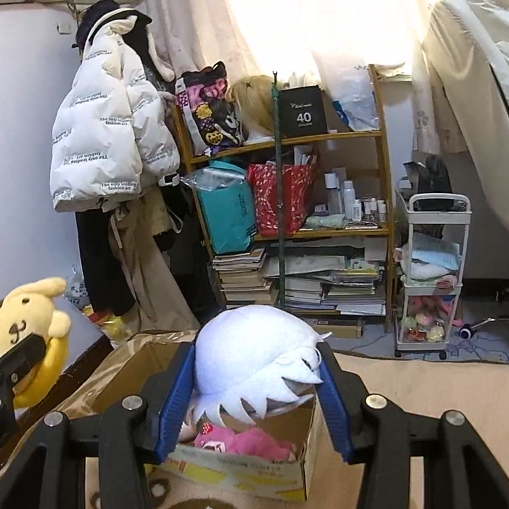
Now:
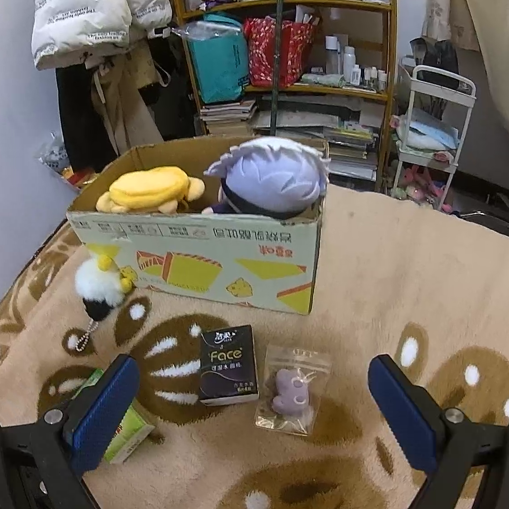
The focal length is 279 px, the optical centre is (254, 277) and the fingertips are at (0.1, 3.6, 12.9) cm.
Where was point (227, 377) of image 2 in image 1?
out of view
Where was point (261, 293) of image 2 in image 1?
[262, 491]
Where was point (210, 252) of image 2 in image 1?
[216, 467]
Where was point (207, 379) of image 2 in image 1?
out of view
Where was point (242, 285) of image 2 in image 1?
[246, 485]
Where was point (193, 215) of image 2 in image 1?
[200, 449]
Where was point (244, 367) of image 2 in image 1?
out of view
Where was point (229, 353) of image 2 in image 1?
out of view
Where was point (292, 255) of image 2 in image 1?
[283, 476]
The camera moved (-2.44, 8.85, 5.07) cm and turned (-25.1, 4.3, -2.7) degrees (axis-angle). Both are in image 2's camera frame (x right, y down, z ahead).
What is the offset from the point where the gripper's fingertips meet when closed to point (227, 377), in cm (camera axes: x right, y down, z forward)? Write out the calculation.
Same point in image 1: out of view, so can't triangulate
Depth by eye ≈ 20.7 cm
Right of the camera ≈ -2.1 cm
Down from the camera ≈ 7.8 cm
From the fingertips = (right, down, depth) − fingertips = (-2.1, 7.8, 20.7) − (0.1, 3.6, 12.9) = (-2.2, 4.2, 7.8) cm
Would closing now pinch that exact spot? no
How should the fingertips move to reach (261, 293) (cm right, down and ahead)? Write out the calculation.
Same point in image 1: (262, 491)
Lens distortion: too large to triangulate
Depth by eye ≈ 24.5 cm
Right of the camera = (x − centre x) × depth ÷ focal length = (261 − 254) × 24.5 ÷ 279 = 0.6 cm
Down from the camera = (y − centre y) × depth ÷ focal length = (293 − 277) × 24.5 ÷ 279 = 1.4 cm
From the fingertips = (right, down, depth) − fingertips = (0.6, 1.4, 24.5) − (0.1, 3.6, 12.9) = (0.5, -2.2, 11.6) cm
Would closing now pinch that exact spot? no
